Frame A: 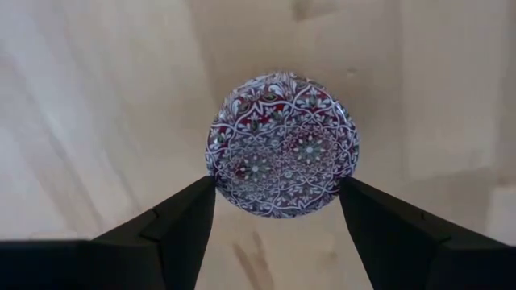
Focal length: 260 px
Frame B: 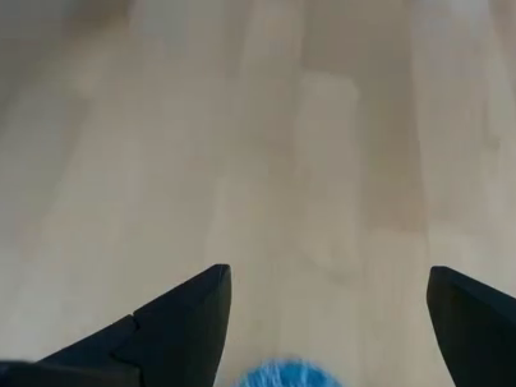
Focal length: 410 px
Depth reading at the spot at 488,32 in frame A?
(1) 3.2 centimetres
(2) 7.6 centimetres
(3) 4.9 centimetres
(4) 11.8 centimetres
4
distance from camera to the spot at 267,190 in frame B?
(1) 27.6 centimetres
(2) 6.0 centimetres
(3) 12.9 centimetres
1
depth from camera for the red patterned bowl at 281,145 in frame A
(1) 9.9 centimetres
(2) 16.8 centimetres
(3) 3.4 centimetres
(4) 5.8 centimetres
1
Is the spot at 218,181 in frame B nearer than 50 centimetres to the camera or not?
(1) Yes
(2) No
1
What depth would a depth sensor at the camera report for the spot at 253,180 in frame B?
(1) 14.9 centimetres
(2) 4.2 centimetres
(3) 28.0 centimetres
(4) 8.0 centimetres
3
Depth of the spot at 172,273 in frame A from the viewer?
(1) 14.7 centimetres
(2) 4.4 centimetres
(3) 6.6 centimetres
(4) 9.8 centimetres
3
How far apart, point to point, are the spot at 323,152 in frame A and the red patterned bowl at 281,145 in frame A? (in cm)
1.6 centimetres
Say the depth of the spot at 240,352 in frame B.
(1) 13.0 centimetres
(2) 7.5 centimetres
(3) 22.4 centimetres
3
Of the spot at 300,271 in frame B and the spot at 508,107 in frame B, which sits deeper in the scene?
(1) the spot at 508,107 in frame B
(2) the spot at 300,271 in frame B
1
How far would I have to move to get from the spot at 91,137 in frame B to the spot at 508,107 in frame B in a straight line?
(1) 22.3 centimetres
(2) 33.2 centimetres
2
